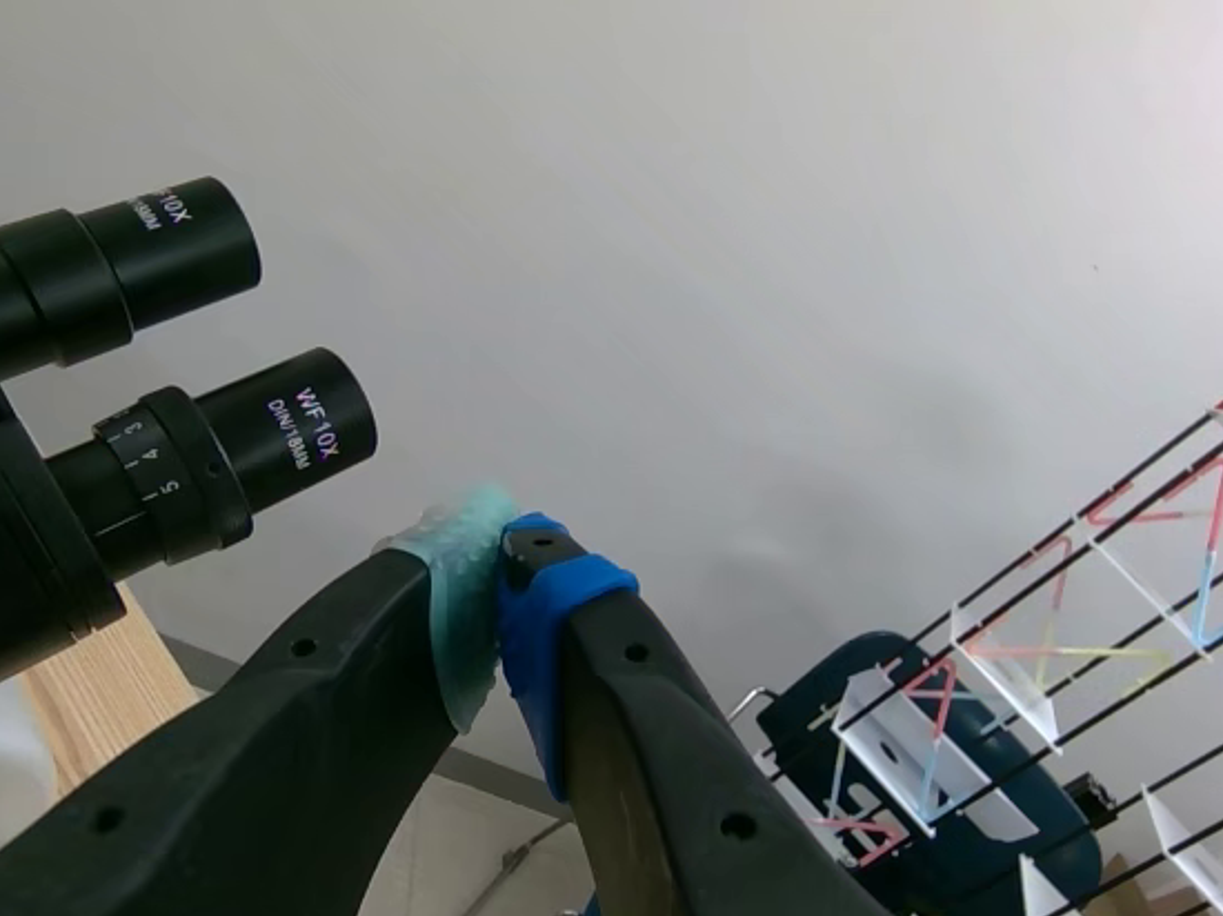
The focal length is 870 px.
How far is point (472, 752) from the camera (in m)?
1.639
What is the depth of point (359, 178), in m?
0.945
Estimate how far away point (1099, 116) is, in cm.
93.9
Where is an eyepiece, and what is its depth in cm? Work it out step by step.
Location: (58, 287)
Opposite edges: (80, 216), (123, 343)
Size in the image = sqrt((123 - 80)**2 + (343 - 216)**2) = 134 px
Actual size ~ 2.9 cm
Depth = focal length * actual size / size in the image = 870 * 2.9 / 134 = 18.8 cm
